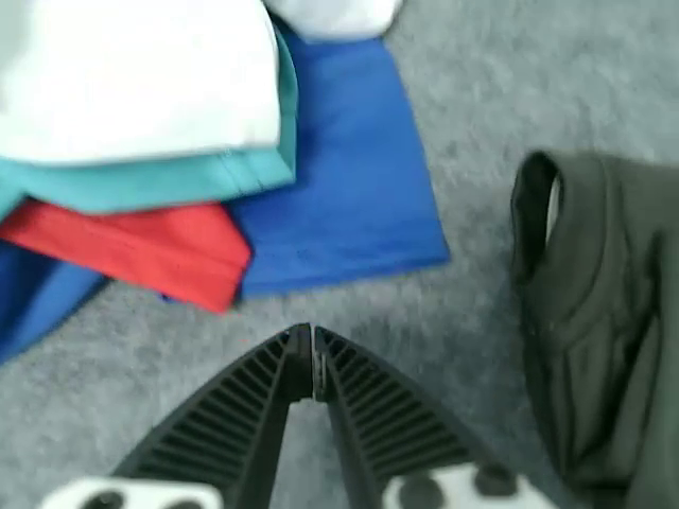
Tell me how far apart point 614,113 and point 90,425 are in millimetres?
235

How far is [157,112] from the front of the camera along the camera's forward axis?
0.445 ft

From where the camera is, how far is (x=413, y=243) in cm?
17.5

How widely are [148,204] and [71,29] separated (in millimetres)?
52

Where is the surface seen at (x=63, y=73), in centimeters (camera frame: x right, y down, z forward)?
(-7.4, -4.9, 12.9)

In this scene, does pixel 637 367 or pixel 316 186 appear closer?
pixel 637 367

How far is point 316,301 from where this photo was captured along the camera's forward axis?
0.569 feet

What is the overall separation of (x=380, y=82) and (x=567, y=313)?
11.7cm

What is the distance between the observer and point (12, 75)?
0.124 meters

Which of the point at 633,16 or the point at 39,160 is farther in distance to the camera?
the point at 633,16

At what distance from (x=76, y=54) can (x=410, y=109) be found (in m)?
0.124

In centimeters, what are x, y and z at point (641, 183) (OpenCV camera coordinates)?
(11.5, -2.7, 18.2)

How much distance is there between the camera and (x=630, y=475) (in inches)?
5.01

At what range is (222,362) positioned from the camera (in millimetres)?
165

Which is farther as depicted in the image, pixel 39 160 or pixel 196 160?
pixel 196 160

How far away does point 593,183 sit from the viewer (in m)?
0.154

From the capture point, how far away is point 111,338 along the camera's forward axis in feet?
0.551

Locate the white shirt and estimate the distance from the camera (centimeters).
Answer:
(126,75), 13.4 centimeters
